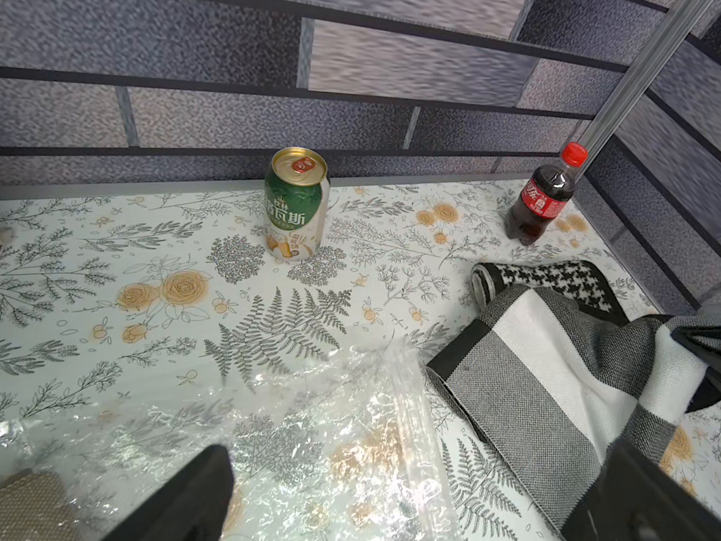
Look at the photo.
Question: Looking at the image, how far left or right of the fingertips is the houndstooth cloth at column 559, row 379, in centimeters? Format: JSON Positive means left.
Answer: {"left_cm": -15.5}

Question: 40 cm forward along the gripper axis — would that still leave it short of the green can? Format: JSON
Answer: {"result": false}

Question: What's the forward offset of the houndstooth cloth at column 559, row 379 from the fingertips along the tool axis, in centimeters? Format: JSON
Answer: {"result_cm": 23.6}

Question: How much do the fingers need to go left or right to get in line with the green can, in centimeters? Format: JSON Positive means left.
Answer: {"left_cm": 11.0}

